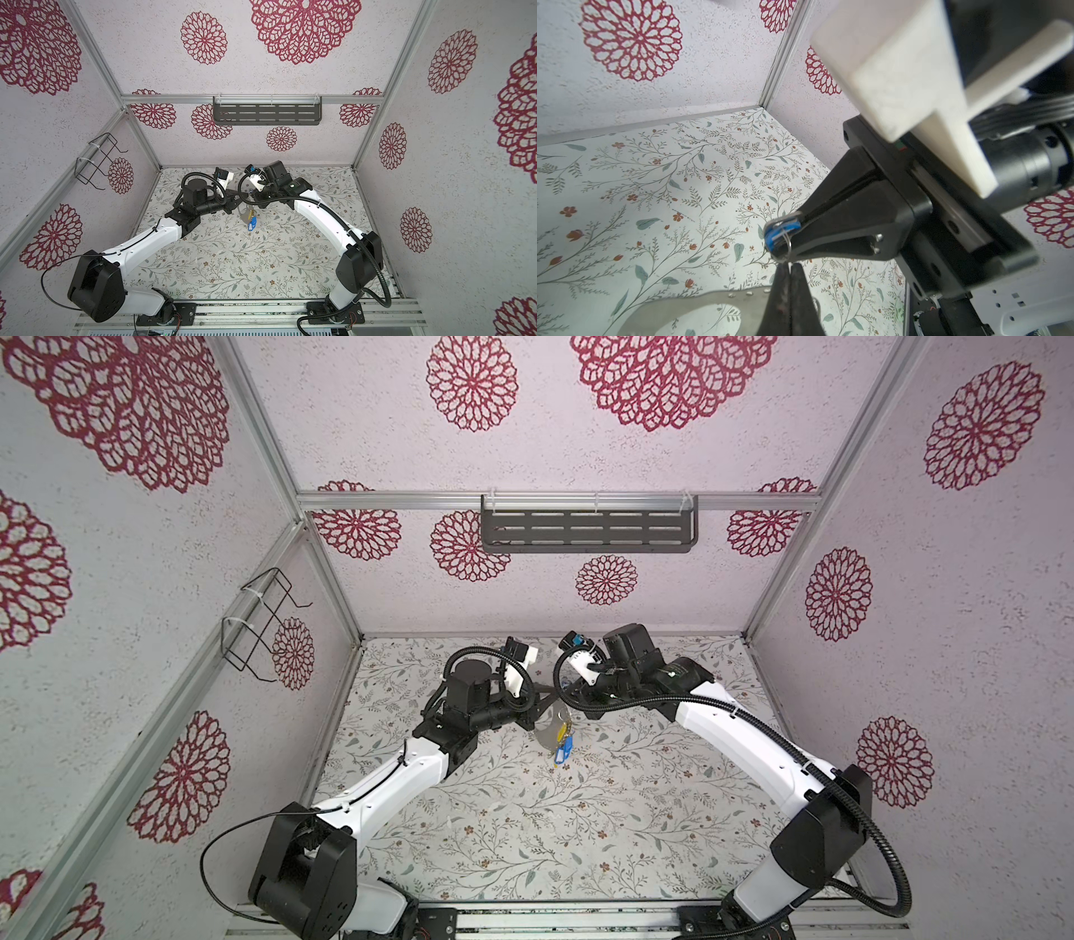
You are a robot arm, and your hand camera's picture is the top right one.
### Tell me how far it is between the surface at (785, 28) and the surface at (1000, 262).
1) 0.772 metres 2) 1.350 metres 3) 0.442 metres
1) 0.772 metres

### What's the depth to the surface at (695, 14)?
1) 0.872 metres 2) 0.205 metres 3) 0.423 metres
3) 0.423 metres

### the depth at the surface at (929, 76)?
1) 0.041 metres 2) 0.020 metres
1) 0.041 metres

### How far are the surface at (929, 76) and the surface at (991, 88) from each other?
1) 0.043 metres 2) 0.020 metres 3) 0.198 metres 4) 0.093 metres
2) 0.020 metres

